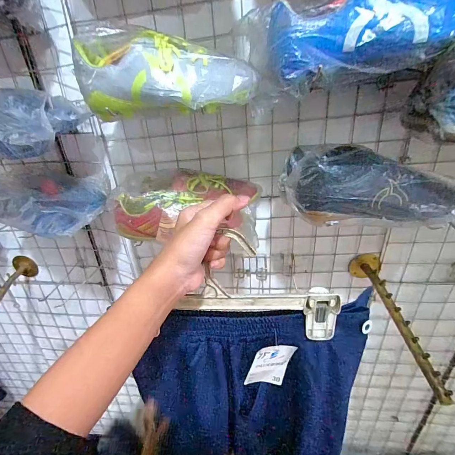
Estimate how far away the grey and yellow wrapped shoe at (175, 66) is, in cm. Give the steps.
Edges: (78, 86), (252, 67)
Real span across the line of sight: about 22.9 cm
Apparent span = sqrt((252 - 78)^2 + (86 - 67)^2) = 175 px
Focal length: about 280 px
Distance = focal length * real span / apparent span = 280 * 22.9 / 175 = 36.6 cm
